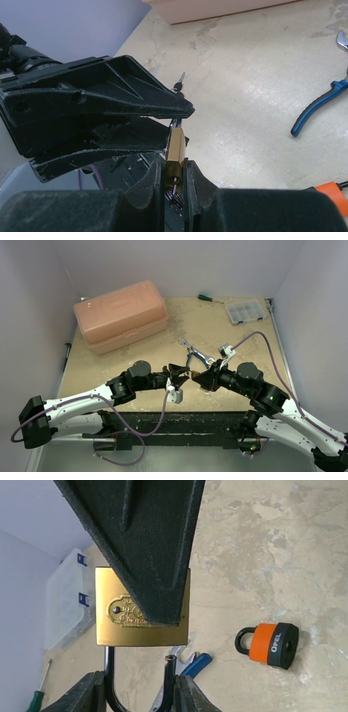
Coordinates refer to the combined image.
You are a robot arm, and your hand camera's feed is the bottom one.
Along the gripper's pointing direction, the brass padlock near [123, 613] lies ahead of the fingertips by 0.3 inches.
